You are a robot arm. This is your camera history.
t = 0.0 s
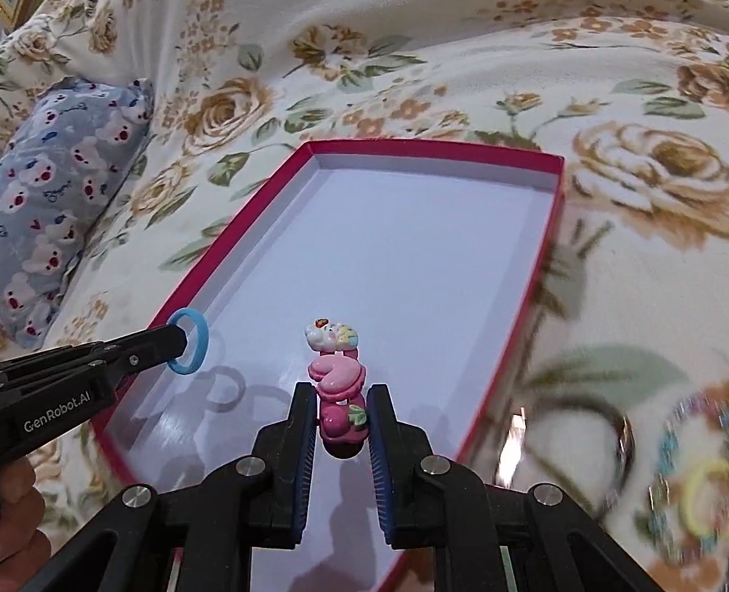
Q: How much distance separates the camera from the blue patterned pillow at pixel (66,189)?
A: I'd estimate 48.1 centimeters.
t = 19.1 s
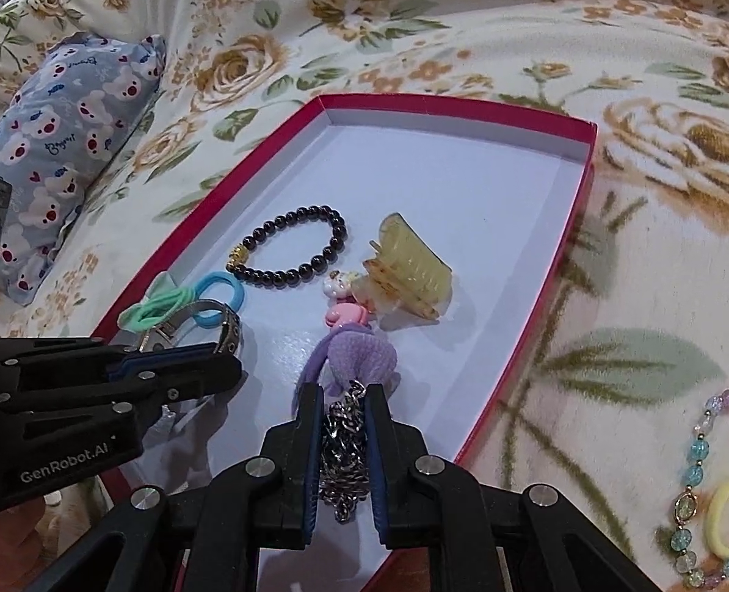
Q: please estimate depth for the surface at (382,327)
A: It's about 16.5 centimeters away.
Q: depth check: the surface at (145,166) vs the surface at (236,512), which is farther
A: The surface at (145,166) is deeper.
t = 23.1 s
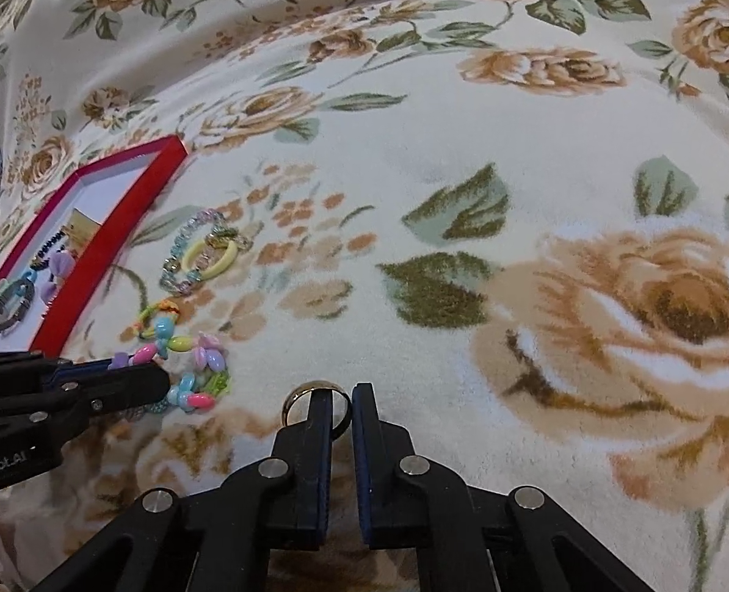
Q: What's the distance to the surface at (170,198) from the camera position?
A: It's roughly 28.9 centimeters from the lens.
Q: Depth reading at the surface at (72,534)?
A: I'd estimate 11.0 centimeters.
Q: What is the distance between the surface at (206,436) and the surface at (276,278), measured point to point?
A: The distance is about 8.7 centimeters.
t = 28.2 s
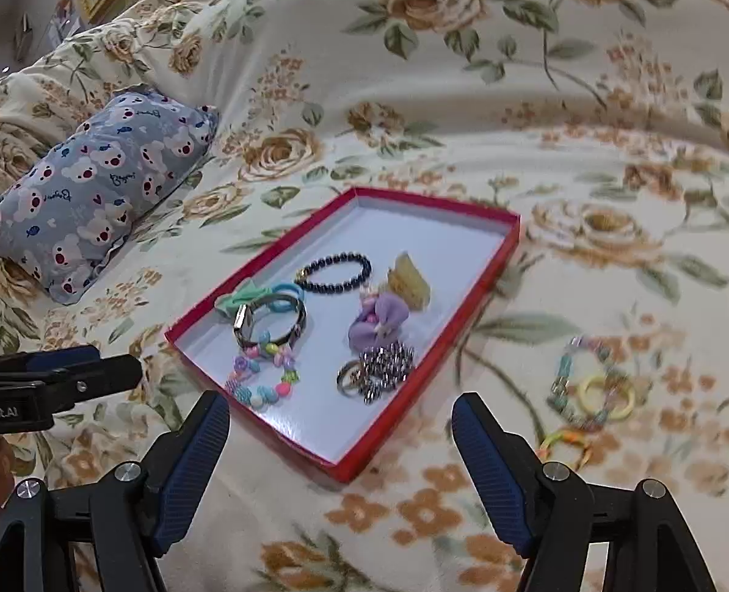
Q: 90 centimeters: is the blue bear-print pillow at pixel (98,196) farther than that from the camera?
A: No
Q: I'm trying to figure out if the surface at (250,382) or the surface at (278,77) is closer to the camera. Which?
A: The surface at (250,382) is nearer.
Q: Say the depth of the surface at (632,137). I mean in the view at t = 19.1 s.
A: The depth is 16.7 centimeters.
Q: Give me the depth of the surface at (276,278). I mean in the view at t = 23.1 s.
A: Somewhere near 19.0 centimeters.
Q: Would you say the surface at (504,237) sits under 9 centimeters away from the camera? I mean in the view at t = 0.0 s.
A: No
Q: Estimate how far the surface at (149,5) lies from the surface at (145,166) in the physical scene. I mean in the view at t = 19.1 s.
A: 36.5 centimeters or so.
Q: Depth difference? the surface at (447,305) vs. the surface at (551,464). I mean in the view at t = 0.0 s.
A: 6.6 centimeters more distance.
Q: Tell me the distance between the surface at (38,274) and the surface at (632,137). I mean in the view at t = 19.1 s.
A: Approximately 73.4 centimeters.
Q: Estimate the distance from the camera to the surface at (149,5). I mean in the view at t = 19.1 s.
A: That's 45.9 centimeters.
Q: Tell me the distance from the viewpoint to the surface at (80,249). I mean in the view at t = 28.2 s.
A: It's about 54.6 centimeters away.
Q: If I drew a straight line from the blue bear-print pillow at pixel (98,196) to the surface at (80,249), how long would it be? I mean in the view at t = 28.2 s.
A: I'd say 11.1 centimeters.
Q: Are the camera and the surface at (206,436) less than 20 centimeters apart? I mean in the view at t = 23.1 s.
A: Yes
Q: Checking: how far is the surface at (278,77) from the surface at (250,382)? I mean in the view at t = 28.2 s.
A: ~59.5 centimeters
